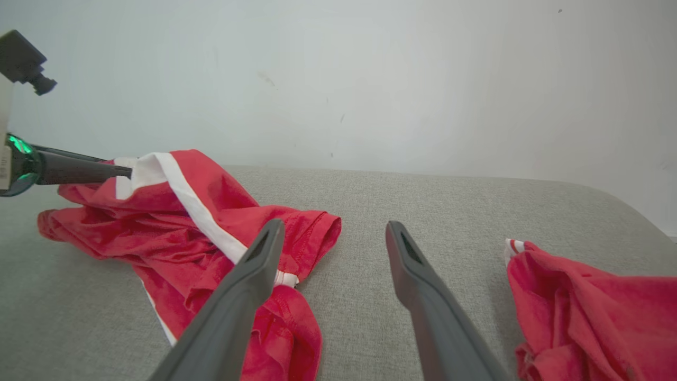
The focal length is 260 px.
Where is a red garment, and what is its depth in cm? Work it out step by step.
Pixel: (175, 217)
Endpoints: (162, 326), (232, 178)
Apparent span = sqrt((232 - 162)**2 + (326 - 178)**2) = 164 px
Real span ~ 11.5 cm
Distance from the camera = focal length * real span / apparent span = 260 * 11.5 / 164 = 18.2 cm
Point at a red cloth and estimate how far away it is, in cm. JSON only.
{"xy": [595, 316], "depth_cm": 12.3}
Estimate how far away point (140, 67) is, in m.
0.583
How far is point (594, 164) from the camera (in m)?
0.547
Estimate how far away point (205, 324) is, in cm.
6.0
